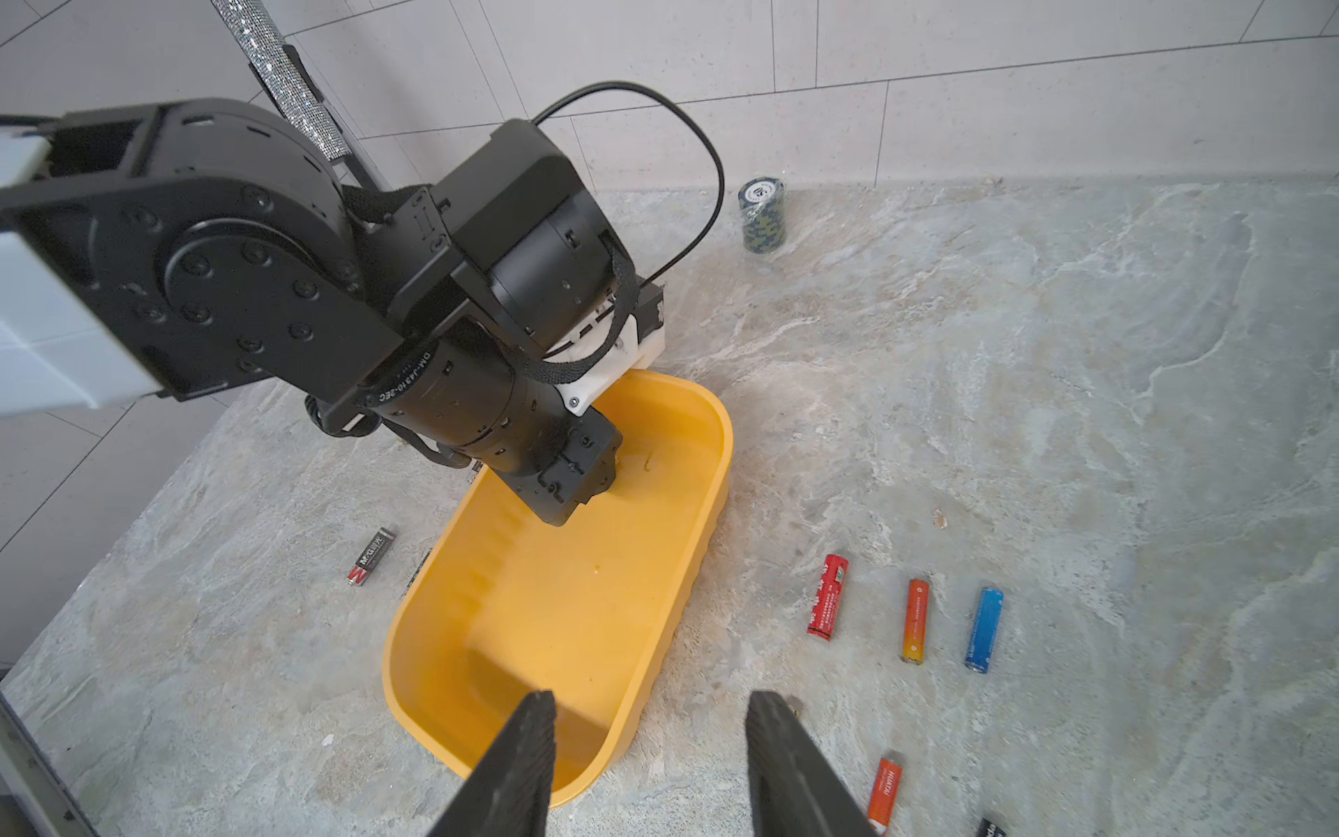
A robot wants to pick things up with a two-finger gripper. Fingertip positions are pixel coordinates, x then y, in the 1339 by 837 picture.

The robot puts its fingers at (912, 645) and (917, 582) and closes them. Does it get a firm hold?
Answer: No

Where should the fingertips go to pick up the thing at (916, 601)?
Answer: [[888, 614], [941, 633]]

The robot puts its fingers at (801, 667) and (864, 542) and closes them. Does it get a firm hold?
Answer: Yes

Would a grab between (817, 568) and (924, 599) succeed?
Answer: No

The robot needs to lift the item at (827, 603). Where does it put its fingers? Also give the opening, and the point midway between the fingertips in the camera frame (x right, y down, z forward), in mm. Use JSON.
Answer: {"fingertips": [[800, 587], [858, 610]], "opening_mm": 35, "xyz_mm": [112, 90, 292]}

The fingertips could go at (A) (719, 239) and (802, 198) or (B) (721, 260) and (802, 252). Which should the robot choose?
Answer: A

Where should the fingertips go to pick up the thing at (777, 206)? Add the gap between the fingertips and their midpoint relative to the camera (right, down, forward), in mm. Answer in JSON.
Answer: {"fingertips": [[732, 228], [796, 213]], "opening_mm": 59, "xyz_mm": [110, -198, 447]}

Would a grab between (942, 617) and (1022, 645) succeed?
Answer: Yes

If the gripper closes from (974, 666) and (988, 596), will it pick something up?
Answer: No

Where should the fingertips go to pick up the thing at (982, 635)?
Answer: [[948, 615], [1018, 645]]

